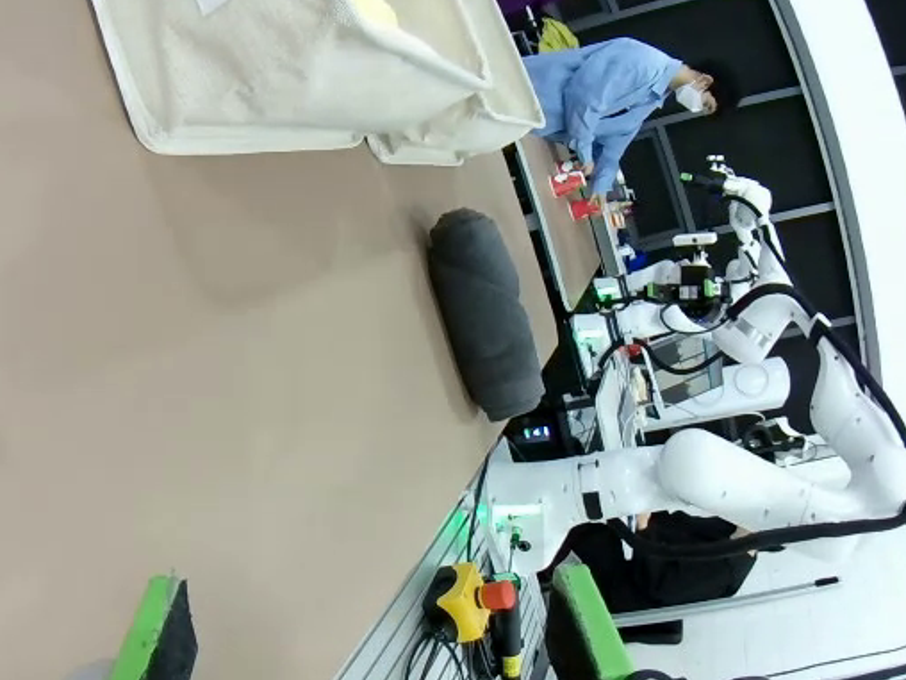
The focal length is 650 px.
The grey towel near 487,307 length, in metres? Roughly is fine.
~0.21 metres
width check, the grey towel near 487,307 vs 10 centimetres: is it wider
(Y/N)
N
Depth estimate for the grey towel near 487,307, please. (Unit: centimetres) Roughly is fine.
~61 centimetres
